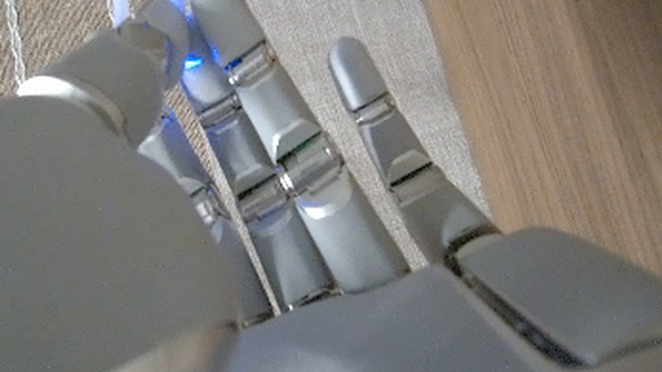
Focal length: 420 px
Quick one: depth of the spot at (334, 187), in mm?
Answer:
109 millimetres
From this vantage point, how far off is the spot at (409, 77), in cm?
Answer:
42.8 centimetres
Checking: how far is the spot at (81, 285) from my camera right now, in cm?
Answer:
4.2 centimetres
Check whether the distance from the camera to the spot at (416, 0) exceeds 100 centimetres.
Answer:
No
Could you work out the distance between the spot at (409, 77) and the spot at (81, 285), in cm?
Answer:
41.2 centimetres
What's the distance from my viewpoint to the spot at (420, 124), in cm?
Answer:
41.9 centimetres
